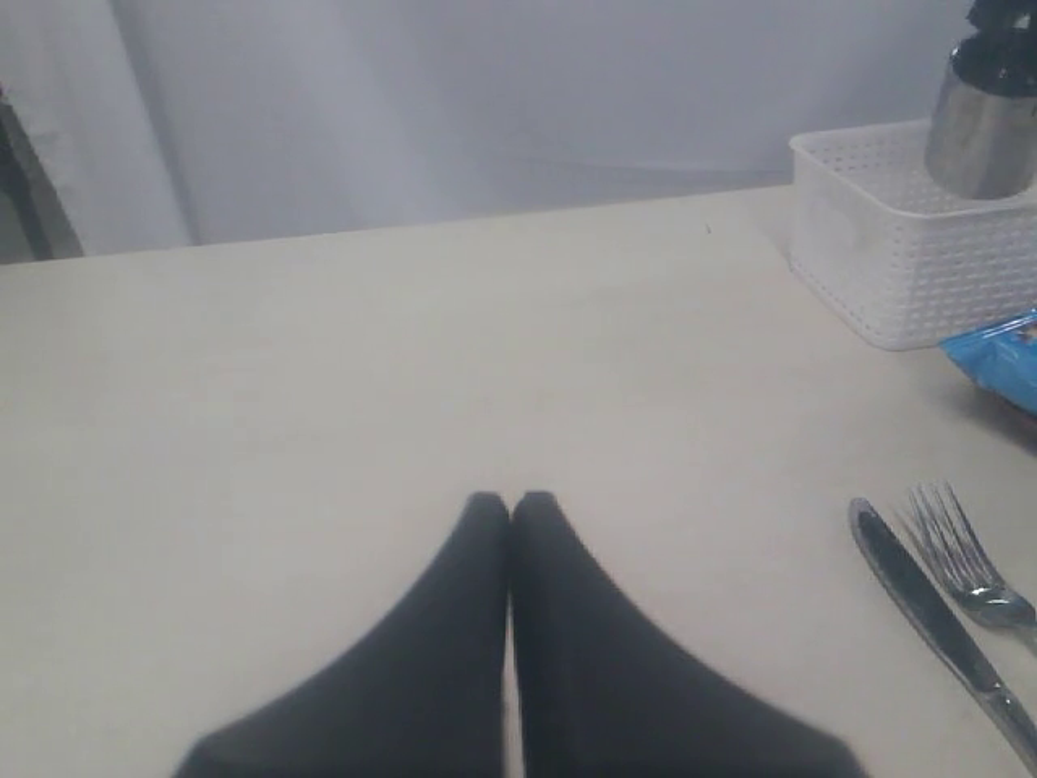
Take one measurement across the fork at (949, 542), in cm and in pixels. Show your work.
Real size ~ 7.7 cm
Opposite edges: (914, 490), (1011, 631)
Size in pixels = sqrt((1011 - 914)**2 + (631 - 490)**2) = 171 px
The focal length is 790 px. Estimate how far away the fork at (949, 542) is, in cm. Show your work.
Distance from the camera = focal length * real size / size in pixels = 790 * 7.7 / 171 = 35.6 cm
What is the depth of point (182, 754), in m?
0.296
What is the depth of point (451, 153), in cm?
79.4
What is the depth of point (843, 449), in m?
0.405
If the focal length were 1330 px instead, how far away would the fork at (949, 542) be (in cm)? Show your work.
Distance from the camera = focal length * real size / size in pixels = 1330 * 7.7 / 171 = 59.9 cm
